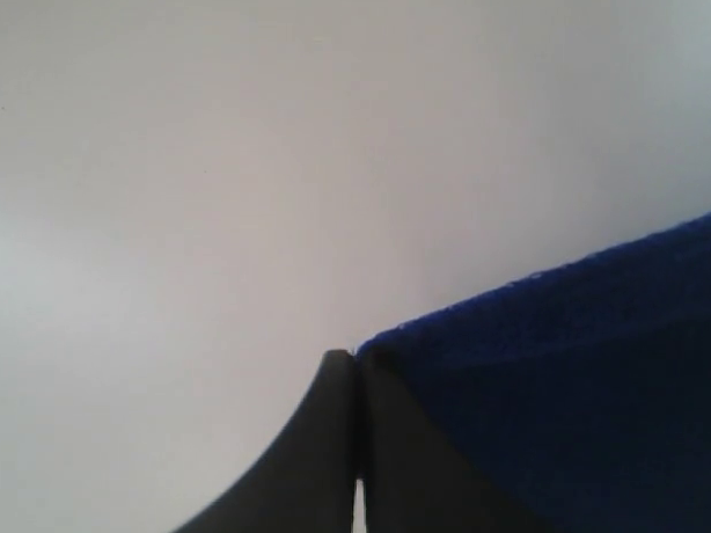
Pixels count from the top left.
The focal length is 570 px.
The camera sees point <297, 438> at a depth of 0.083m.
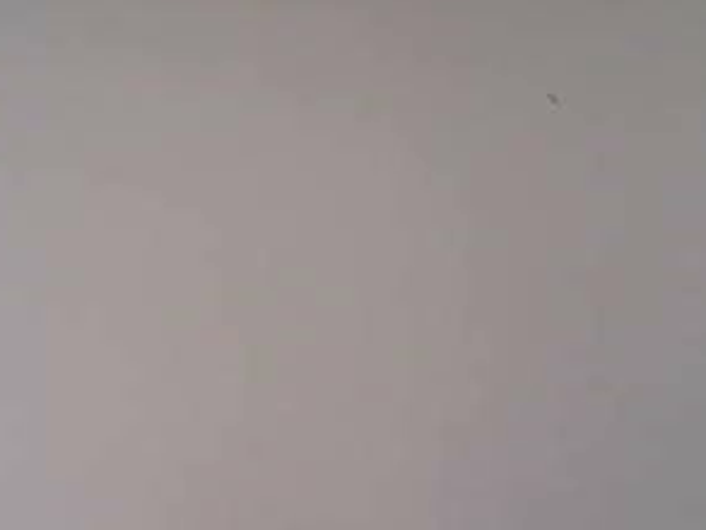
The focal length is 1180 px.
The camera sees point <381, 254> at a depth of 0.348m.
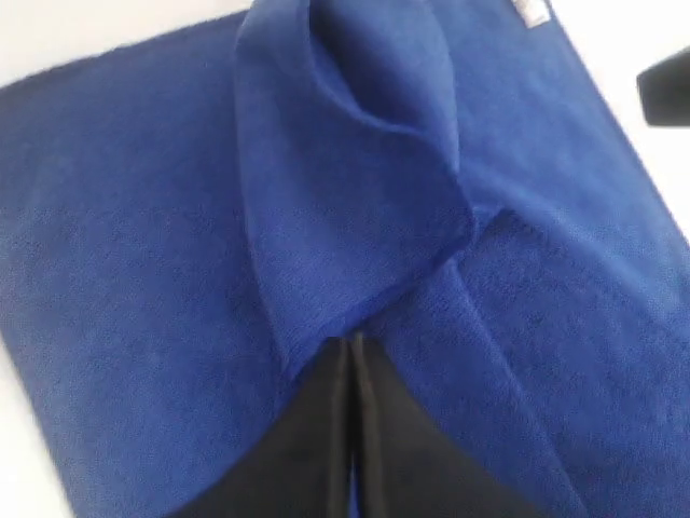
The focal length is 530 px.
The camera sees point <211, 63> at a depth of 0.246m.
